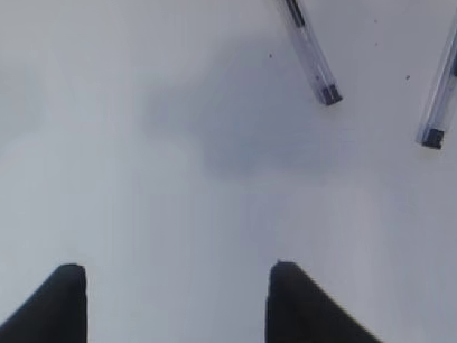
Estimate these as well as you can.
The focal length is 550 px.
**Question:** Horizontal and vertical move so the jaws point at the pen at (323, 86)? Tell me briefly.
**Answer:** Slide 7.1 centimeters to the right and 0.9 centimeters up.

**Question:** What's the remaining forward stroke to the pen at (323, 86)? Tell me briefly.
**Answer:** 16.1 centimeters ahead.

